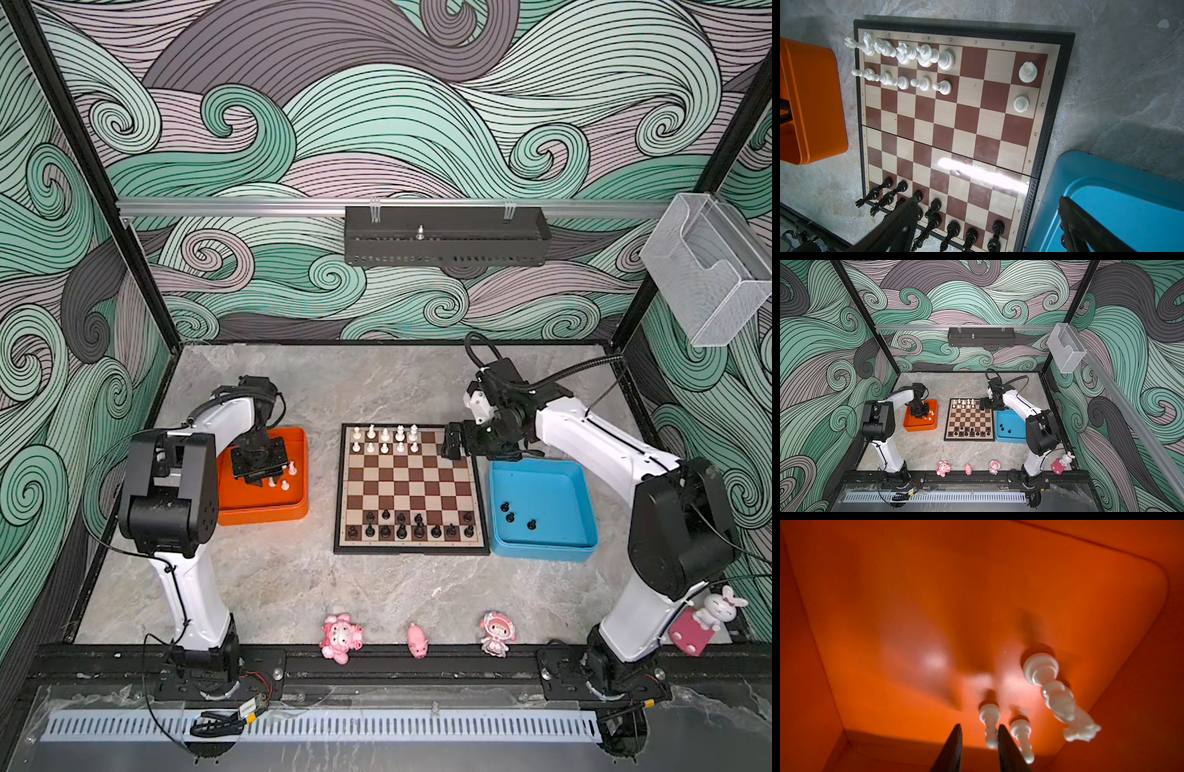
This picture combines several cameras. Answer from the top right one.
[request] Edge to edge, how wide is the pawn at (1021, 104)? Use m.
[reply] About 0.016 m across.
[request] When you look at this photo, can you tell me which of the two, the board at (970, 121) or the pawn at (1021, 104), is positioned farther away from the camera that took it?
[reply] The farther one is the board.
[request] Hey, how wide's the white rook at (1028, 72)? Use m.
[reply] Somewhere near 0.018 m.
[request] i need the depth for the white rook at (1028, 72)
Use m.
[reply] 0.140 m.
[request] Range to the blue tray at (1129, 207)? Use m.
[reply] Its depth is about 0.153 m.
